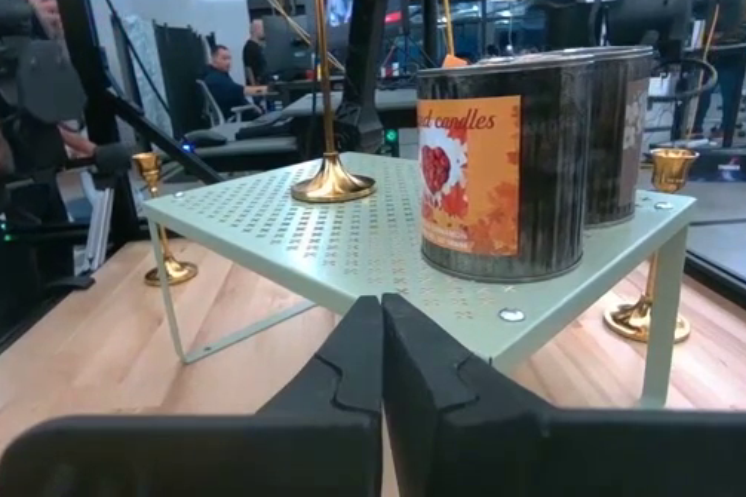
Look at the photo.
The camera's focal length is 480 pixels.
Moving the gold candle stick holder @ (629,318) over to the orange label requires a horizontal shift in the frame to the left.
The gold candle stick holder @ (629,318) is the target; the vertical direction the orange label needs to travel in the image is down.
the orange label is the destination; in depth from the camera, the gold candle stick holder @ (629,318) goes closer
